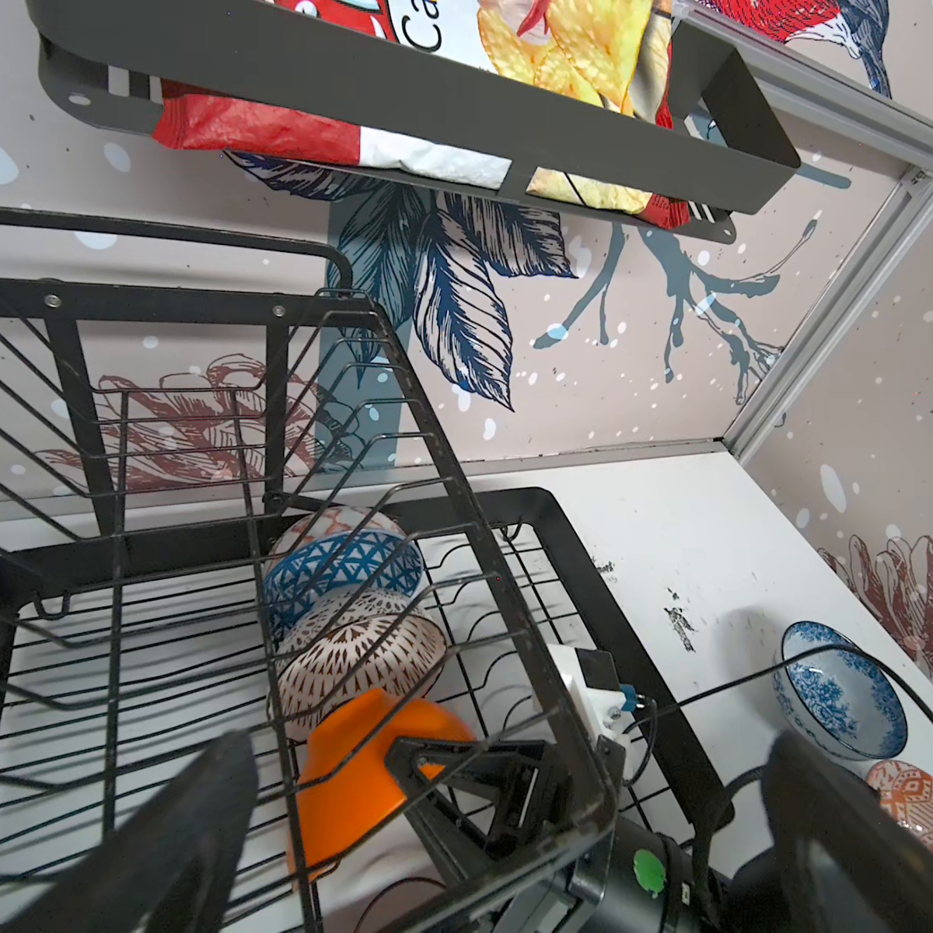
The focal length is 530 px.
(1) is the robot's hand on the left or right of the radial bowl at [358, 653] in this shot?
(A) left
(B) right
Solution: (B) right
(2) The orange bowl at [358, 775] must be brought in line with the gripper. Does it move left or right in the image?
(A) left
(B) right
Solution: (B) right
